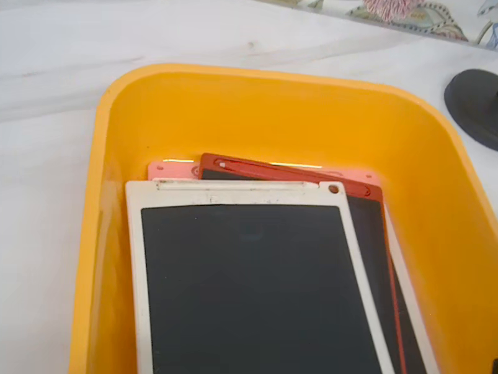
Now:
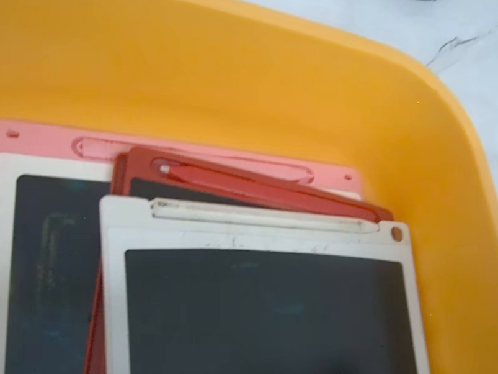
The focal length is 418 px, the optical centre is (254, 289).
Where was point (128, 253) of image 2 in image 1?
moved
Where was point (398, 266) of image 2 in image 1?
moved
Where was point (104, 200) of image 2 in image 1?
moved
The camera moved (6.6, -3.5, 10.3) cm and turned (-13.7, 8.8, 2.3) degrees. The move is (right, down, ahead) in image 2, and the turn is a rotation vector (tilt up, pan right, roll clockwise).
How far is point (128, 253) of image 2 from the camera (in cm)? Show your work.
Match in image 1: it moved, so can't triangulate
Estimated depth ≈ 15.9 cm
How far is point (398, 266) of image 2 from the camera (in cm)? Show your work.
Match in image 1: it moved, so can't triangulate
Estimated depth ≈ 20.8 cm
